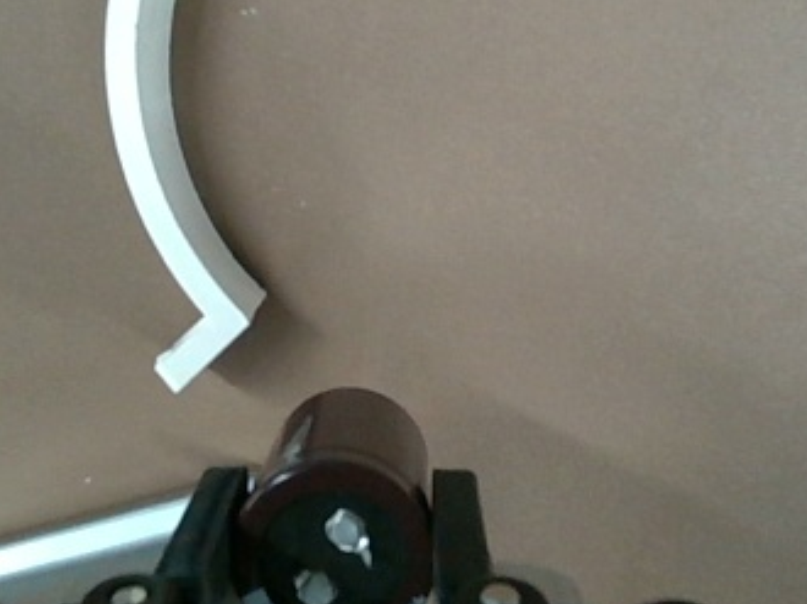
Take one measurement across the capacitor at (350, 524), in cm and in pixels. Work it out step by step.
Real span ≈ 2.9 cm
Endpoints: (238, 524), (429, 524)
Span in pixels = 429 - 238 = 191 px
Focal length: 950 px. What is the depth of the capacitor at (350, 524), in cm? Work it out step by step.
Depth = focal length * real span / span in pixels = 950 * 2.9 / 191 = 14.4 cm
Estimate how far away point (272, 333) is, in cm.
23.2
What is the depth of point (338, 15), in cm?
21.7
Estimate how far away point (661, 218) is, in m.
0.221
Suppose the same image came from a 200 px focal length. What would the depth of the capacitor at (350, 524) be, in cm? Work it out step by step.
Depth = focal length * real span / span in pixels = 200 * 2.9 / 191 = 3.0 cm
